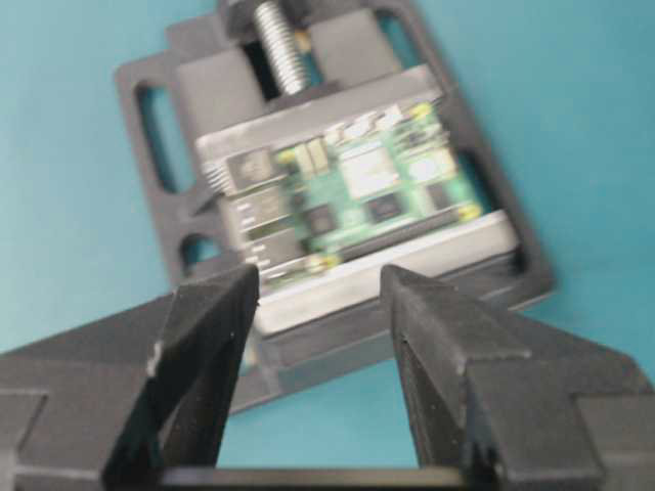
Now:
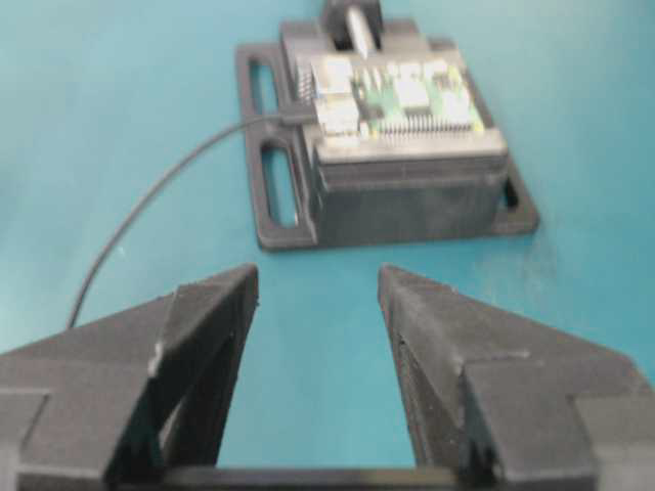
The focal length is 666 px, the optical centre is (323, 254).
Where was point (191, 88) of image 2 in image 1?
[71, 152]
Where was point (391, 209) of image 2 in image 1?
[371, 353]
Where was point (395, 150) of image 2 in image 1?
[362, 290]
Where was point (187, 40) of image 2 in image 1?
[49, 64]
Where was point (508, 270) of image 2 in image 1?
hidden
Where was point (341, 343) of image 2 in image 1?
out of view
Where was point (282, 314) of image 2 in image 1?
out of view
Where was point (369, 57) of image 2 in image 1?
[299, 110]
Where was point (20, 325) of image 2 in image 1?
out of view
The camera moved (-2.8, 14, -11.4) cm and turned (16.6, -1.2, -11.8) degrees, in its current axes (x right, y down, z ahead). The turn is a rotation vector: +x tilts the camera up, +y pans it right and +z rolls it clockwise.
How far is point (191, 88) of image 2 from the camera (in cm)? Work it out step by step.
In image 1: (71, 152)
Lens distortion: small
With the camera's turn undone = (71, 152) rotated by (-16.6, 1.2, 11.8) degrees = (96, 298)
Shift in y = 298 − 88 = 210 px
Pixels from centre = 298 − 254 = 44 px
Depth = (focal length × move down − pixels from centre × move ahead) ÷ shift = (666 × 14 − 44 × (-11.4)) ÷ 210 = (9324 − (-501.6)) ÷ 210 = 9825.6 ÷ 210 = 46.8 cm
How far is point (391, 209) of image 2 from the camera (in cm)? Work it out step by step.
In image 1: (371, 353)
Lens distortion: small
With the camera's turn undone = (371, 353) rotated by (-16.6, 1.2, 11.8) degrees = (346, 575)
Shift in y = 575 − 209 = 366 px
Pixels from centre = 575 − 254 = 321 px
Depth = (focal length × move down − pixels from centre × move ahead) ÷ shift = (666 × 14 − 321 × (-11.4)) ÷ 366 = (9324 − (-3659.4)) ÷ 366 = 12983.4 ÷ 366 = 35.5 cm
